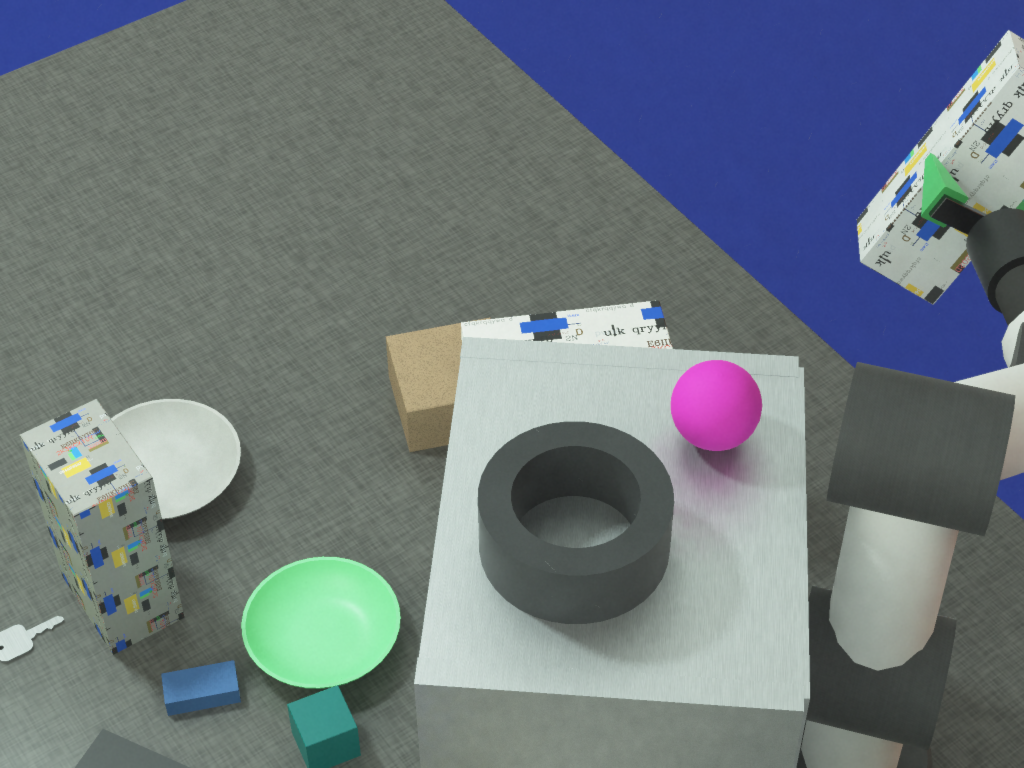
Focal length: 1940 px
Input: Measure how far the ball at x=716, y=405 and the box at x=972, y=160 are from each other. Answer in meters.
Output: 0.5
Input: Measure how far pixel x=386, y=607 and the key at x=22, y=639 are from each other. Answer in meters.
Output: 0.3
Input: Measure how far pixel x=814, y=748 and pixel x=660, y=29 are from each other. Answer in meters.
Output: 2.2
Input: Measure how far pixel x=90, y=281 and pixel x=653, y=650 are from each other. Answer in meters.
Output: 0.8
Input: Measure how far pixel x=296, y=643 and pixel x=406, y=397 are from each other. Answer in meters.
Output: 0.2
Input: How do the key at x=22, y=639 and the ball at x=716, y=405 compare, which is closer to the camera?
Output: ball
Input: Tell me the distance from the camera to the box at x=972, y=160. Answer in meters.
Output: 1.5
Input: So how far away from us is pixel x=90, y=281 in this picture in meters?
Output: 1.8
